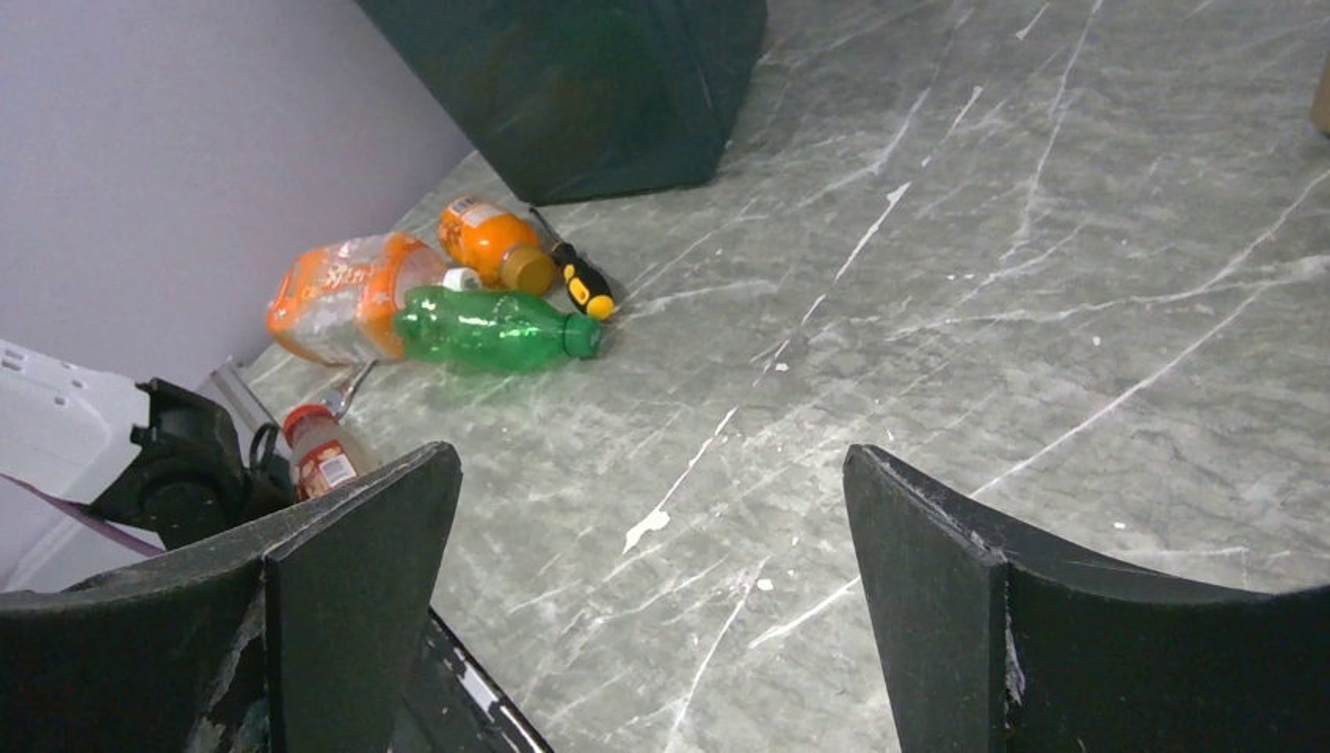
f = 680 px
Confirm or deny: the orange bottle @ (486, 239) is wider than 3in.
No.

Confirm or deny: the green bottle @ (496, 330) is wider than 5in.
No.

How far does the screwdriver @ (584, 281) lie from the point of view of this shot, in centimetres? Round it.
~52cm.

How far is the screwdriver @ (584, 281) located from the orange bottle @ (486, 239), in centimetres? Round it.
~10cm.

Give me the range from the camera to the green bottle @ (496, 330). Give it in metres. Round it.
~0.51m.

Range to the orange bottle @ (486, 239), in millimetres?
~562mm.

